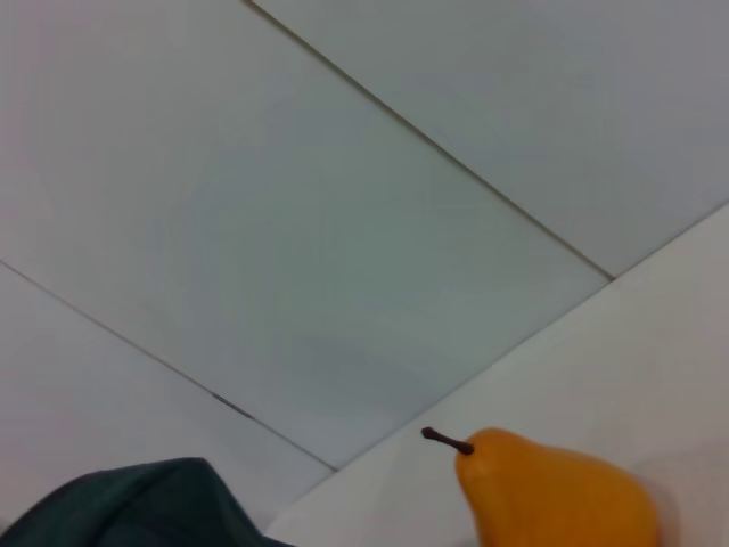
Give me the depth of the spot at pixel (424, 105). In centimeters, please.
39.4

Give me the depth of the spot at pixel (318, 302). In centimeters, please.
54.0

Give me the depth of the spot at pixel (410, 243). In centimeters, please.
46.9

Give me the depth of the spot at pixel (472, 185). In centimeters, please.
42.3

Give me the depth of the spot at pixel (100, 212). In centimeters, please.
54.4

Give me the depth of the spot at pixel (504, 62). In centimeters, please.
36.5

